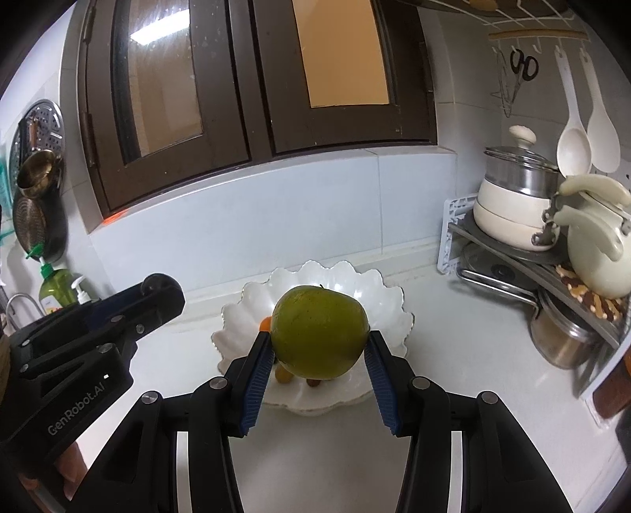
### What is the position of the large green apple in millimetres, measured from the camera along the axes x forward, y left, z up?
(100, -1, -24)

